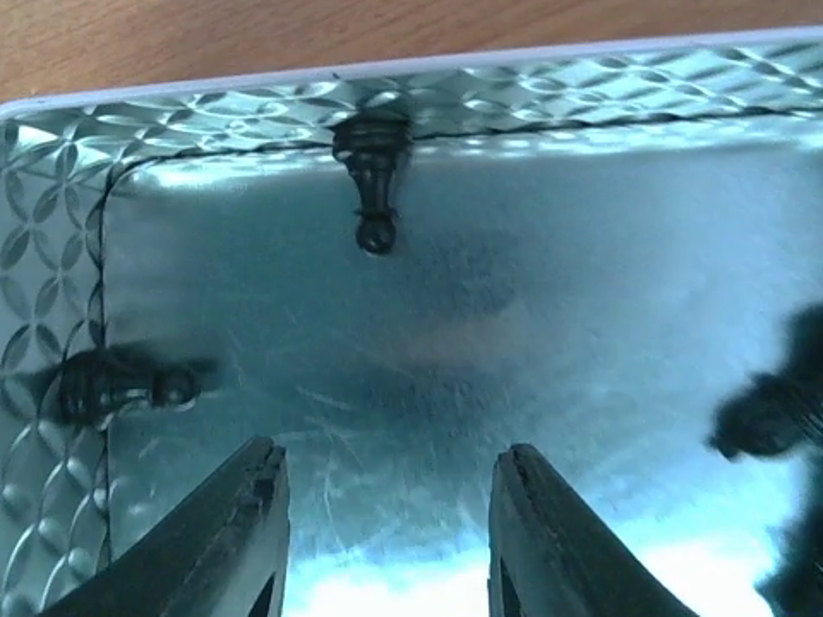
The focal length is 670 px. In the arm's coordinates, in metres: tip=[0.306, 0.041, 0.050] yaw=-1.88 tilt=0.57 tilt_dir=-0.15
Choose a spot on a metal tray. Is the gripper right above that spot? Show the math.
Metal tray: pixel (630, 215)
Spot straight below the gripper: (418, 419)
Error right in the picture: about 0.043 m
Error up in the picture: about 0.041 m
Picture right, in the arm's axes = (cos(yaw), sin(yaw)) = (cos(-1.88), sin(-1.88)) = (-0.304, -0.953)
Picture up, in the arm's axes = (-sin(yaw), cos(yaw)) = (0.953, -0.304)
Move = error right * picture right + error up * picture up = 0.043 * (-0.304, -0.953) + 0.041 * (0.953, -0.304) = (0.026, -0.053) m
Goal = tip + move = (0.306, 0.041) + (0.026, -0.053) = (0.332, -0.012) m
Length of the move = sqrt(0.026^2 + (-0.053)^2) = 0.059 m
Lined up (within 0.02 m)? 0.059 >= 0.02, so no
